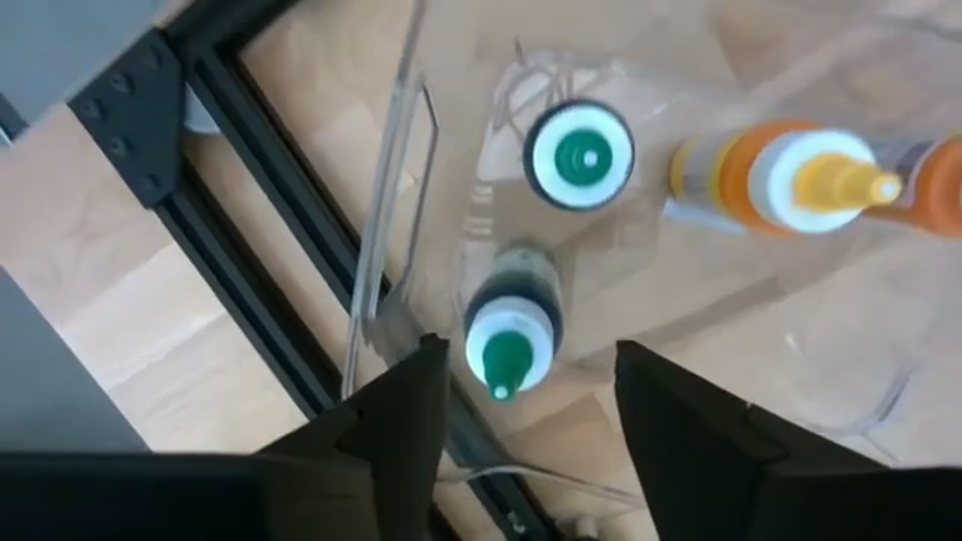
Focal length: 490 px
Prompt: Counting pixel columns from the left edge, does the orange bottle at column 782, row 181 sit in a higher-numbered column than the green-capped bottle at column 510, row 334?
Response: yes

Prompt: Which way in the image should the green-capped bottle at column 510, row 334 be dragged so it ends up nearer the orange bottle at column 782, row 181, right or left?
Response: right

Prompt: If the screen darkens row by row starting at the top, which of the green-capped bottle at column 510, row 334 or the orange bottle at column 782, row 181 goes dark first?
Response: the orange bottle

